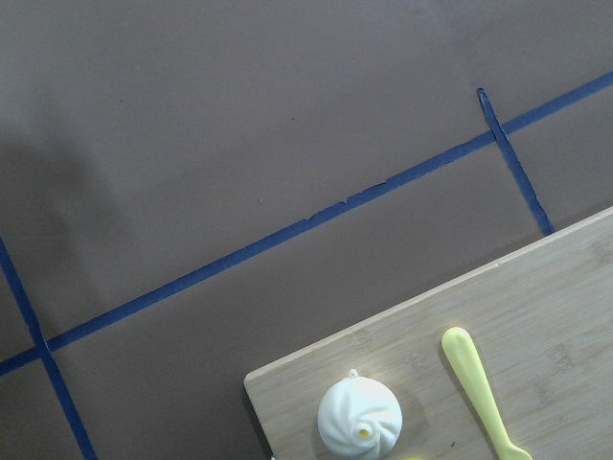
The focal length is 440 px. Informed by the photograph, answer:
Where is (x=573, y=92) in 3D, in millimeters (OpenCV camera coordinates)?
(215, -113, 358)

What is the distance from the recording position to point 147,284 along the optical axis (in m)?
0.360

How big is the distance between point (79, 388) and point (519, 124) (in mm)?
414

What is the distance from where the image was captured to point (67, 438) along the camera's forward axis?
35.6 centimetres

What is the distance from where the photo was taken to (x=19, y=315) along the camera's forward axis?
36.1cm

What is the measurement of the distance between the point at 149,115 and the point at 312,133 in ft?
0.443

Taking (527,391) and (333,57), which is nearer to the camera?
(527,391)

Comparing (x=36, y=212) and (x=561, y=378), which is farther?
(x=36, y=212)

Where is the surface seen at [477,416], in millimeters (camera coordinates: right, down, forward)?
(128, 138, 332)

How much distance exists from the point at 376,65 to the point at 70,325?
1.072ft

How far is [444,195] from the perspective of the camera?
35.7cm

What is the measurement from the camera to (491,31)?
0.362 metres

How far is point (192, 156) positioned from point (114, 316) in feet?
0.473

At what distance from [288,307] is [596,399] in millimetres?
241

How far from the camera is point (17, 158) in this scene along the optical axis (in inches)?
14.47

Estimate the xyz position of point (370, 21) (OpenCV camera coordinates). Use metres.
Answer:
(0.052, -0.173, 0.365)

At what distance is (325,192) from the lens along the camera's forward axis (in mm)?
360

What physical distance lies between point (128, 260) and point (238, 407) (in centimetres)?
14.8

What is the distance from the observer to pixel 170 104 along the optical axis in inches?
14.42

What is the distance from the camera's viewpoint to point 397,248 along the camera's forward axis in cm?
35.6
